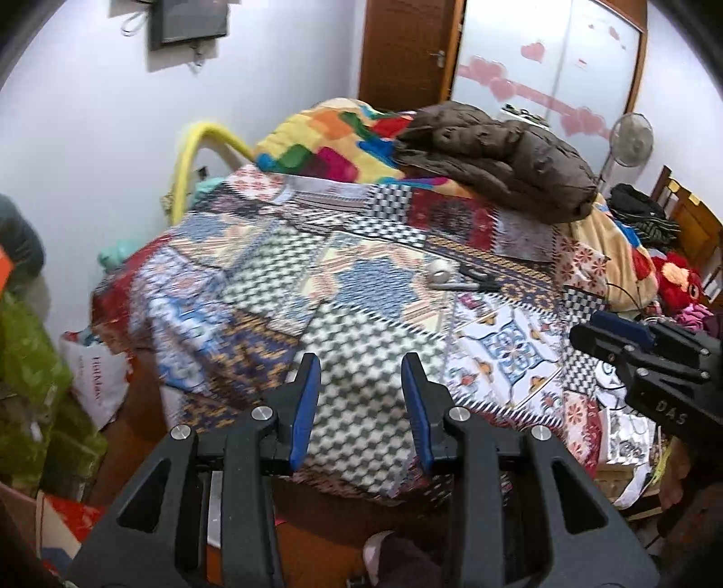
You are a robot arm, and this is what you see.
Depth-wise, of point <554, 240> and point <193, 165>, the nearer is point <554, 240>.
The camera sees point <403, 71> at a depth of 205 cm.
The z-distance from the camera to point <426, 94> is 215 cm.
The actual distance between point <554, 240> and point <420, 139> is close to 45 cm.
